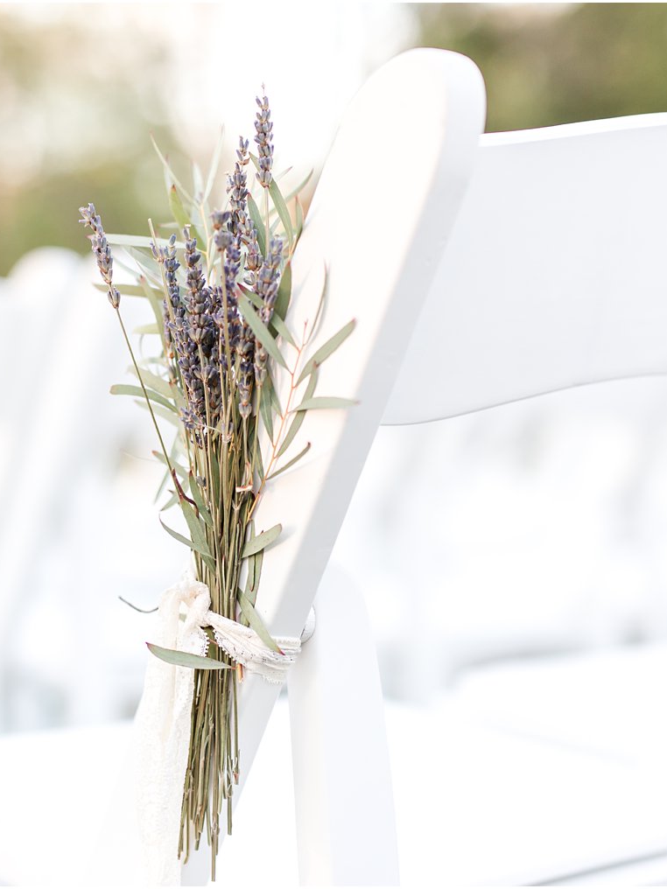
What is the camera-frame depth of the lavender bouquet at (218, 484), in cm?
53.1
